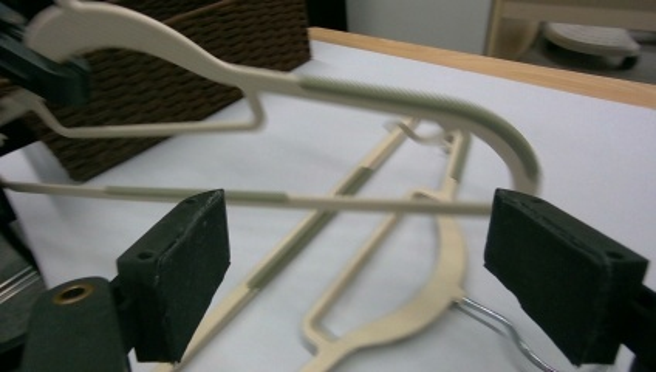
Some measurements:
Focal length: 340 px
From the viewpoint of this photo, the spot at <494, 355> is 19 cm away.
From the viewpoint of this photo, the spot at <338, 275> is 24 cm away.
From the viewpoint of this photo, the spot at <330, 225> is 28 cm away.
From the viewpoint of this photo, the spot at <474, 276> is 23 cm away.
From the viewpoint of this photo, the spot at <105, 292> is 6 cm away.
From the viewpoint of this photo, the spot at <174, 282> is 7 cm away.
